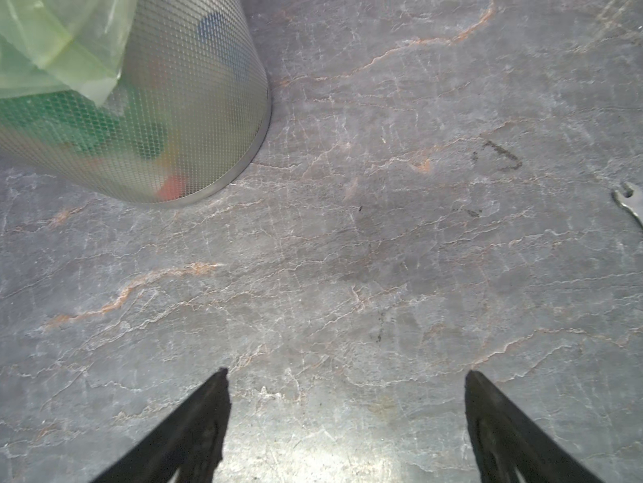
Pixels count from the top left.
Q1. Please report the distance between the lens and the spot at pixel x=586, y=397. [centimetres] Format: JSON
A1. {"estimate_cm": 20.6}

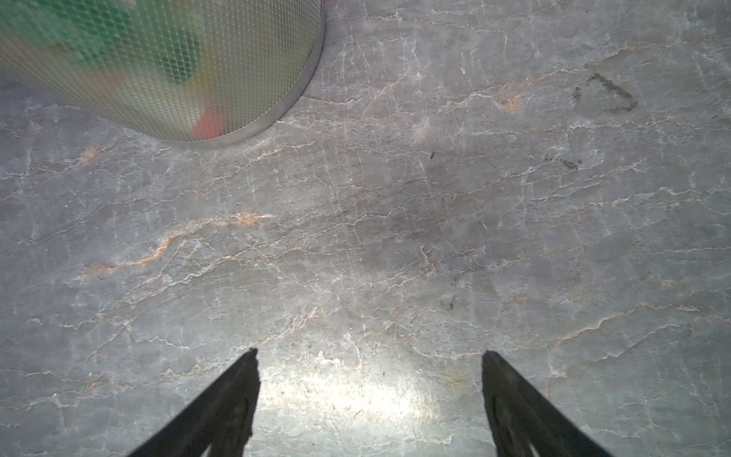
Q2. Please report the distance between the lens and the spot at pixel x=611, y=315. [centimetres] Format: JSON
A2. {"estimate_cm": 19.1}

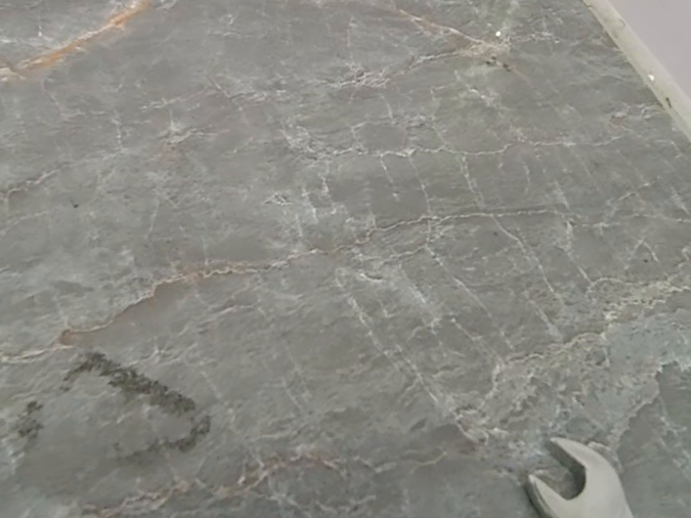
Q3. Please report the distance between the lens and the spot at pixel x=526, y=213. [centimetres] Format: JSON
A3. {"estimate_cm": 25.4}

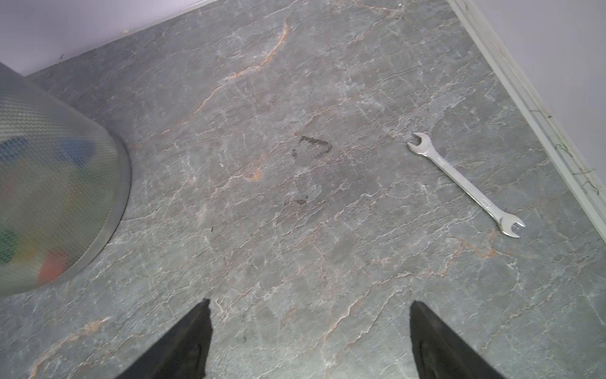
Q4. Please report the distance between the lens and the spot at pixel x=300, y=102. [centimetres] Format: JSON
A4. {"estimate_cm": 29.8}

